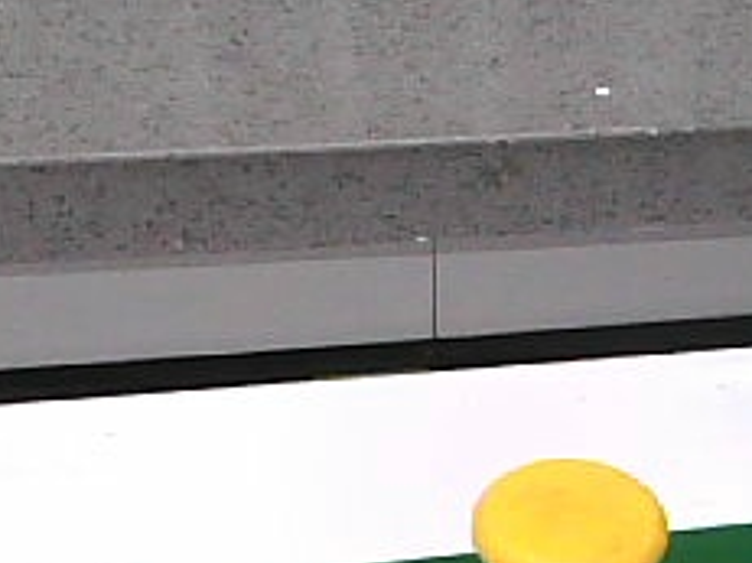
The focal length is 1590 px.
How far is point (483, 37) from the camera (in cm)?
61.2
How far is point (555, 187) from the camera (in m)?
0.561
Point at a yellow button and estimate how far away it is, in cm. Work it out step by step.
Position in the image: (571, 528)
Edge pixels: (473, 530), (665, 530)
Apparent span = 665 - 473 = 192 px
True span ≈ 3.6 cm
Depth = focal length * true span / apparent span = 1590 * 3.6 / 192 = 29.8 cm
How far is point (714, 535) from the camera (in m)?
0.416
